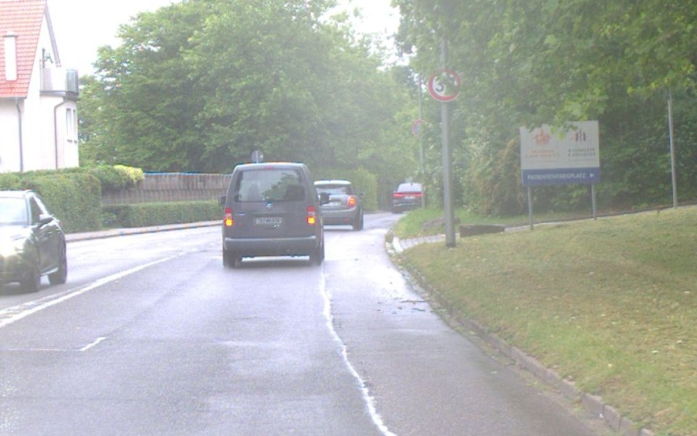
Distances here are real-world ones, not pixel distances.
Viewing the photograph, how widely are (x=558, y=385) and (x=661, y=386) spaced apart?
240 centimetres

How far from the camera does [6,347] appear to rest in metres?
22.6

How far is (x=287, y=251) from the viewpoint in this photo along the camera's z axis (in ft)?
142

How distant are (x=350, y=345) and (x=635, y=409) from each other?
24.9 ft

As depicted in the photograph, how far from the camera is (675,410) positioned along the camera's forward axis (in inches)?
582

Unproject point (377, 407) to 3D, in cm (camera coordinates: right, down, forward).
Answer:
(20, 130, 1734)

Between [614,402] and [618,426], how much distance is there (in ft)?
3.04

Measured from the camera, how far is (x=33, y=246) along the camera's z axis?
35049 mm

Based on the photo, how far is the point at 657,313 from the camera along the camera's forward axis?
22726mm

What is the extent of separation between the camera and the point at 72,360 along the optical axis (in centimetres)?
2085

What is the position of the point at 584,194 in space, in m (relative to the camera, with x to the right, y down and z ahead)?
(5.40, -0.54, 57.60)

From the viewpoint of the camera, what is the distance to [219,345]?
75.5ft

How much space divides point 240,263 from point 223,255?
1.03 ft

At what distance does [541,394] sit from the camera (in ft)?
58.6

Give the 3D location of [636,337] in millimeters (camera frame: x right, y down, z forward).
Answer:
(2278, 943, 19887)

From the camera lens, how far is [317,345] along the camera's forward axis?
23.1 metres
